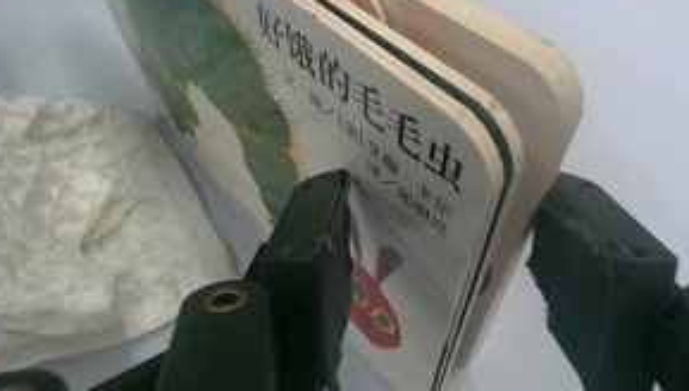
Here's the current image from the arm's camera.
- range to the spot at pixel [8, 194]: 0.190 metres
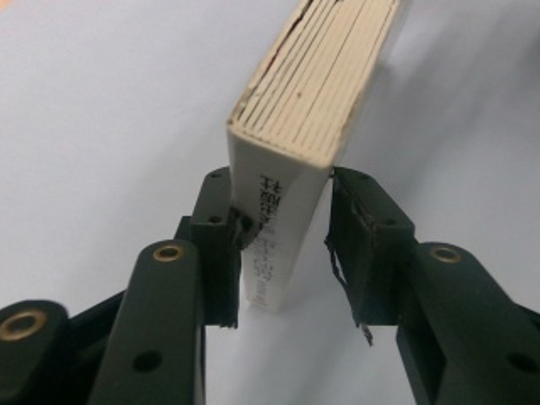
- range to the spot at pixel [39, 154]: 0.221 metres
